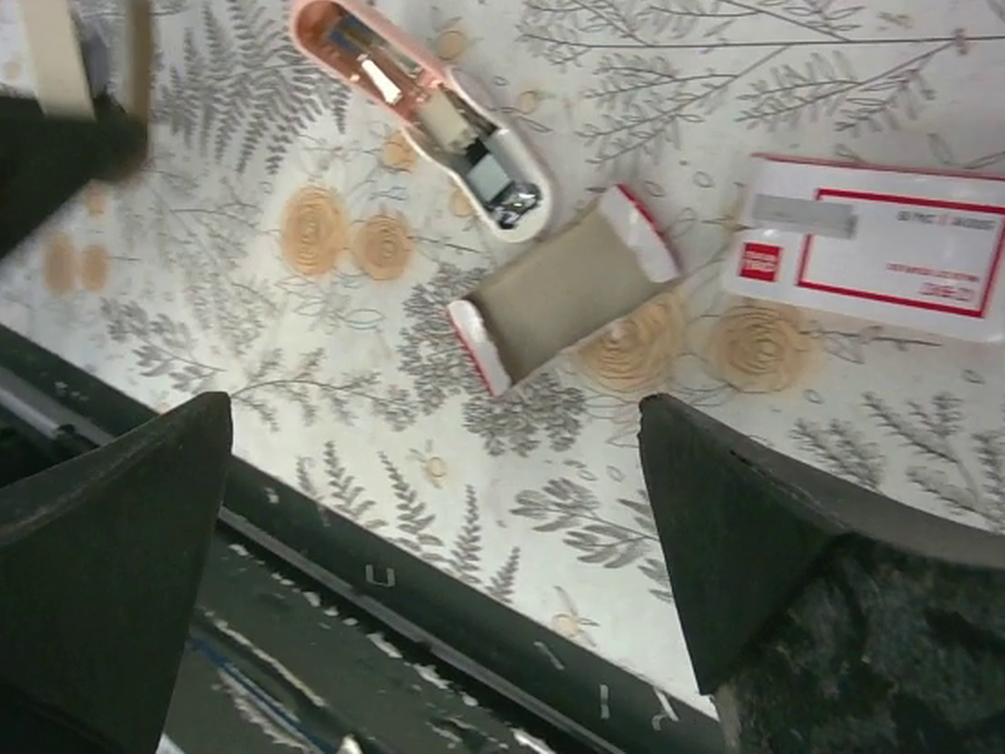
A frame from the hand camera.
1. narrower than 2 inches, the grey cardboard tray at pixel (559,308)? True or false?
true
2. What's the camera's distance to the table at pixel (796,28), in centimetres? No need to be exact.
20 centimetres
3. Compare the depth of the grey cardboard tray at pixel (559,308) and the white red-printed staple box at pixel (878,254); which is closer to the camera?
the white red-printed staple box
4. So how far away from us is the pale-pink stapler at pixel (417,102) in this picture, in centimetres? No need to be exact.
25 centimetres
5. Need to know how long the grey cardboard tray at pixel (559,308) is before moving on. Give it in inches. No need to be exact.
3 inches
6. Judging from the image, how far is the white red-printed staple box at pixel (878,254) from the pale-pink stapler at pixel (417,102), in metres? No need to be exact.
0.15 metres
